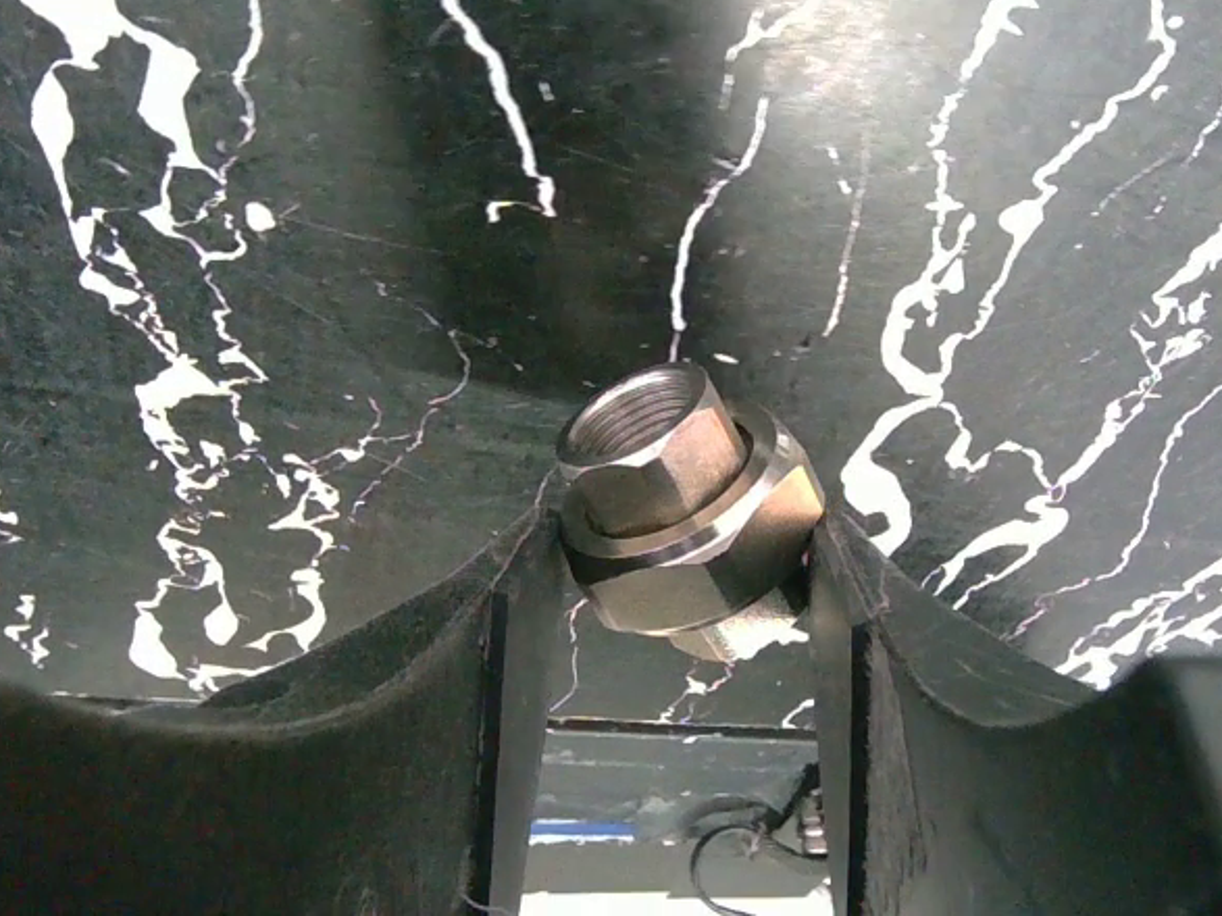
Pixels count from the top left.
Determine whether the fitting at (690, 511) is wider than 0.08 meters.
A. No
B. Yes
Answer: A.
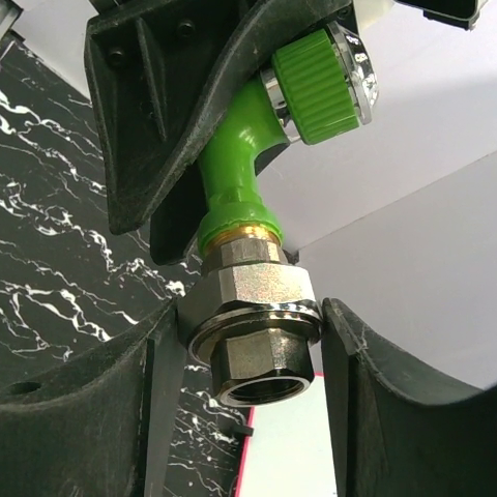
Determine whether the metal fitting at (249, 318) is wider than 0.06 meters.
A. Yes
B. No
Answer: B.
